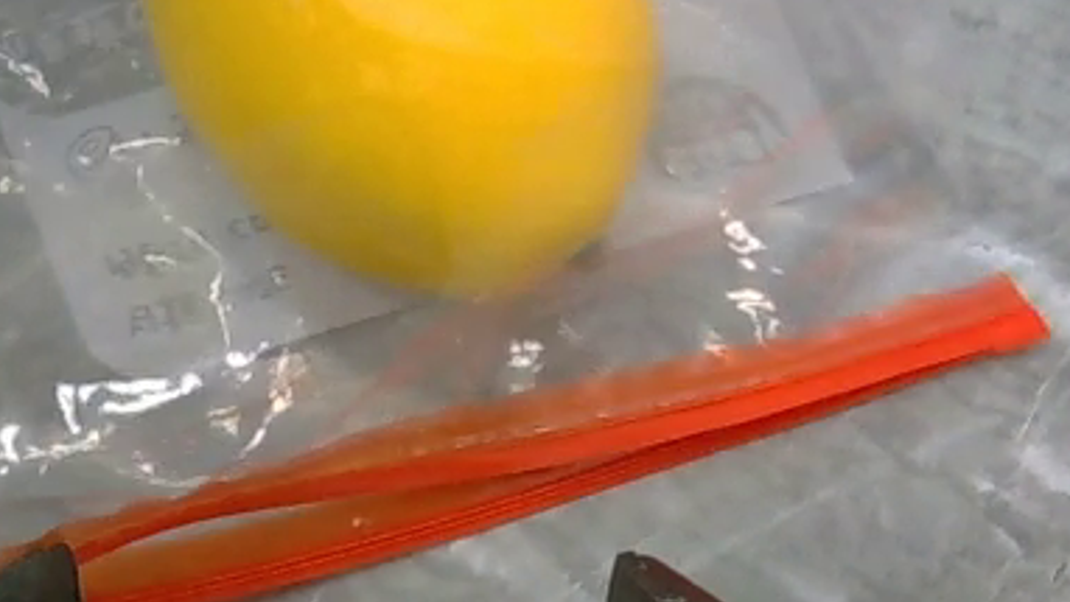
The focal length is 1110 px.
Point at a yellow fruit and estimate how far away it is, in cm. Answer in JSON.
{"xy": [401, 9], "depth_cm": 13.2}
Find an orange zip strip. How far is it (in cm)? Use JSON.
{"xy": [396, 491], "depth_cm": 18.0}
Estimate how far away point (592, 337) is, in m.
0.186
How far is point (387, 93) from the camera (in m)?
0.133
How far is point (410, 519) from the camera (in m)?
0.180
